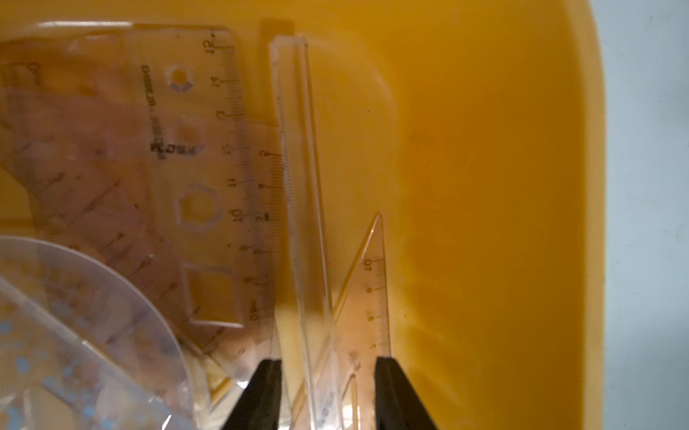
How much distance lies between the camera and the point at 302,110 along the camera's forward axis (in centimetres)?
10.7

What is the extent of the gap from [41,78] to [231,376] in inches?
4.00

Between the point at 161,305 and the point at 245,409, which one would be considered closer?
the point at 245,409

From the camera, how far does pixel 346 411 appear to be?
4.93 inches

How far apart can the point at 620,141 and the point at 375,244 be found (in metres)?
0.132

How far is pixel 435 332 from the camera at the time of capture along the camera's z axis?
4.49 inches

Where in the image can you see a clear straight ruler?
(298, 205)

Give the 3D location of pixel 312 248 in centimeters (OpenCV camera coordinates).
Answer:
(-1.2, 1.0, 11.4)

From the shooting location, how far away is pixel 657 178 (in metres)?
0.167

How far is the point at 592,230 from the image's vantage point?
0.223 feet

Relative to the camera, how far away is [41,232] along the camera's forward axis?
0.090 m

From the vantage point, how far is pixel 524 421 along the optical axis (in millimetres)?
85

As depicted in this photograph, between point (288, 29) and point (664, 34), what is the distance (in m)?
0.185

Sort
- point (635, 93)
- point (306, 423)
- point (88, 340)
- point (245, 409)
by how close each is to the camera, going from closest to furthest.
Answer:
point (245, 409)
point (88, 340)
point (306, 423)
point (635, 93)

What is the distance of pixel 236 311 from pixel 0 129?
0.271 ft

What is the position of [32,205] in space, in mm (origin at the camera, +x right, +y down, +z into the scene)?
(-89, -3, 88)

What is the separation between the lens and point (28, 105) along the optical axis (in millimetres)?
84
